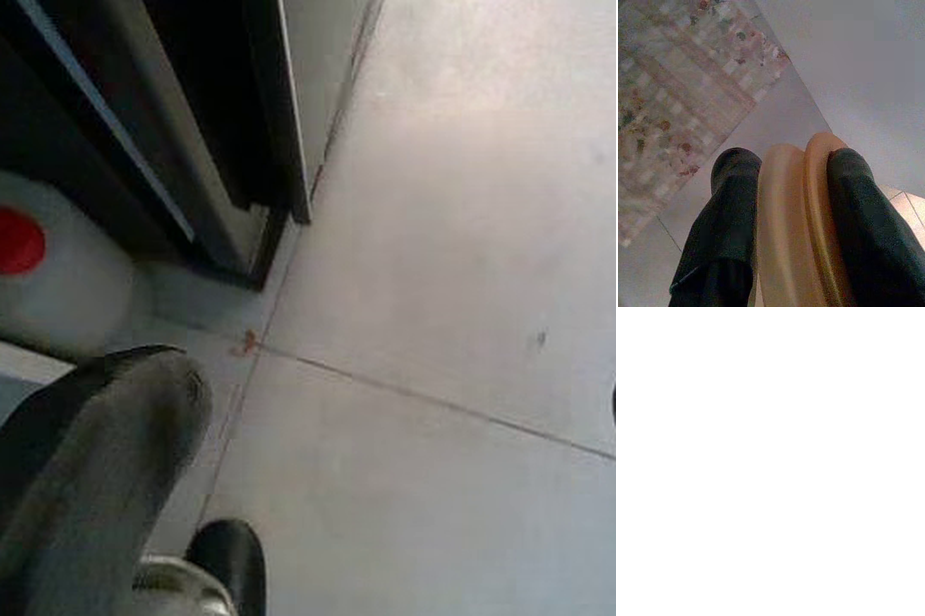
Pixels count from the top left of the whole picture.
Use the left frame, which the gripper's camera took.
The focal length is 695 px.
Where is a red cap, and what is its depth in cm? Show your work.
Position in the image: (9, 244)
Endpoints: (5, 206), (5, 275)
Size in pixels = 275 - 206 = 69 px
True size ≈ 4.4 cm
Distance from the camera = focal length × true size / size in pixels = 695 × 4.4 / 69 = 44.3 cm
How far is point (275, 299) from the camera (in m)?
0.66
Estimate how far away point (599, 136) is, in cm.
70.4
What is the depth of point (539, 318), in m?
0.67
